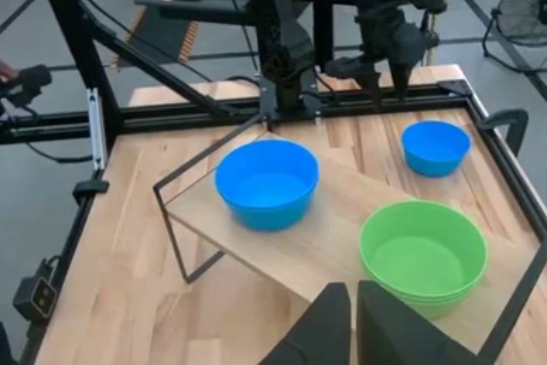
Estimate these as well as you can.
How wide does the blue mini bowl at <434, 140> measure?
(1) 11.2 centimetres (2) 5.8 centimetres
(1)

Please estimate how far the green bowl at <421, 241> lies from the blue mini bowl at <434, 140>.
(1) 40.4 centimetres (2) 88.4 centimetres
(1)

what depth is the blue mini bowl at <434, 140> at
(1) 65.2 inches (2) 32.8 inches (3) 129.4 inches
(2)

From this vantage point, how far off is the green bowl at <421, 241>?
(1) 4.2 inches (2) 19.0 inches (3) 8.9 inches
(2)

